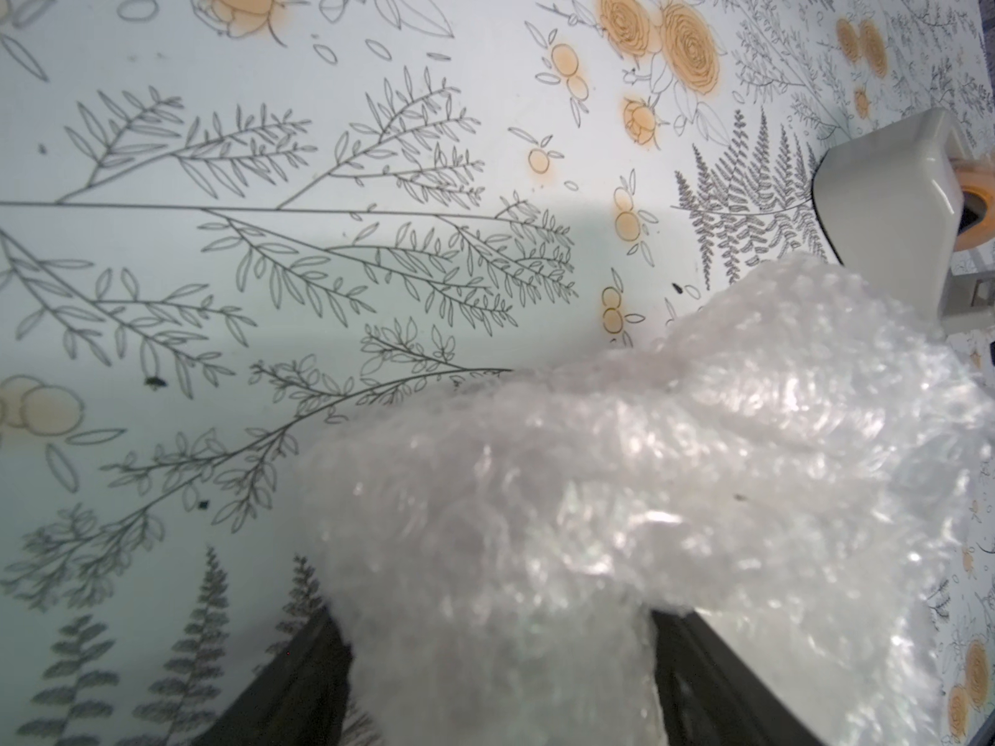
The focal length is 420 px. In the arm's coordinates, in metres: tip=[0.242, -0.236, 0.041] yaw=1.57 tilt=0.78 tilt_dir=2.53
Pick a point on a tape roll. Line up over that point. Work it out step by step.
Tape roll: pixel (987, 182)
Going straight down, the gripper lands at: (455, 577)
Error right in the image ~ 0.249 m
Error up in the image ~ 0.147 m
Image right, in the arm's axes = (cos(yaw), sin(yaw)) = (cos(1.57), sin(1.57)) = (0.001, 1.000)
Image up, in the arm's axes = (-sin(yaw), cos(yaw)) = (-1.000, 0.001)
Move = error right * image right + error up * image up = 0.249 * (0.001, 1.000) + 0.147 * (-1.000, 0.001) = (-0.147, 0.249) m
Goal = tip + move = (0.242, -0.236) + (-0.147, 0.249) = (0.095, 0.013) m
Distance to move = sqrt((-0.147)**2 + 0.249**2) = 0.289 m
Lined up before the move (within 0.02 m)? 0.289 >= 0.02, so no
